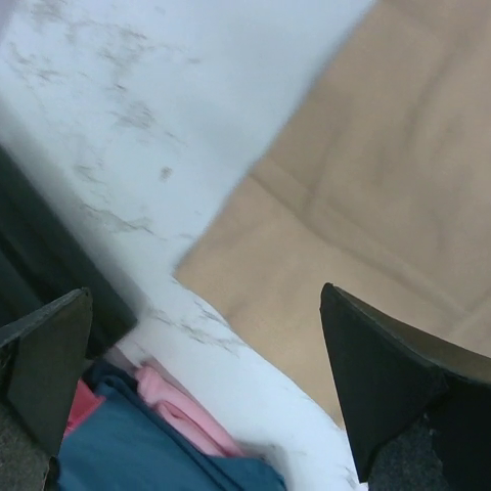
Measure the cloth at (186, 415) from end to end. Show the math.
Real size ≈ 10.3 cm
Opposite edges: (136, 373), (233, 456)
Size in the image = sqrt((233 - 136)^2 + (456 - 373)^2) = 128 px
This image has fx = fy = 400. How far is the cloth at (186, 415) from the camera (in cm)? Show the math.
Depth = focal length * real size / size in the image = 400 * 10.3 / 128 = 32.2 cm
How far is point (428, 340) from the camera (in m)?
0.094
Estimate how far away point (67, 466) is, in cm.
36.0
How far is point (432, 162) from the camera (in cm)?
21.9
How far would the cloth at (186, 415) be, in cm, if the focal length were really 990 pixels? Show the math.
Depth = focal length * real size / size in the image = 990 * 10.3 / 128 = 79.7 cm
